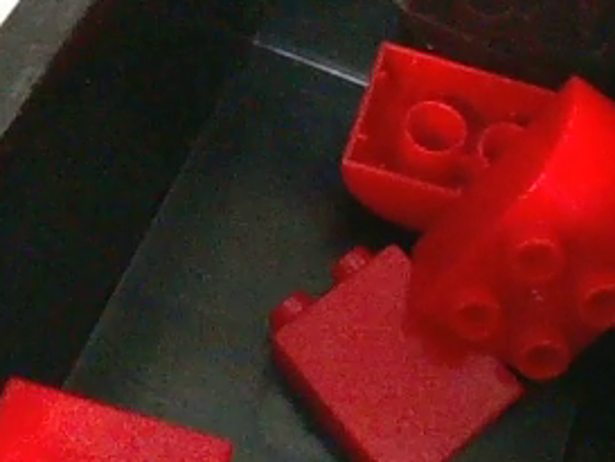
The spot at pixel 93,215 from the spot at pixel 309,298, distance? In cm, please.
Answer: About 4.7 cm.
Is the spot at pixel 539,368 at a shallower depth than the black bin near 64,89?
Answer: no
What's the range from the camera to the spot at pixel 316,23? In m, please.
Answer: Its depth is about 0.194 m.
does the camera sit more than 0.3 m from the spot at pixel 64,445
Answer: no
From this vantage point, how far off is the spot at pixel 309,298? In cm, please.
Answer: Looks like 17.7 cm.
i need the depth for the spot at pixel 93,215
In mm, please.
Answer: Approximately 154 mm.
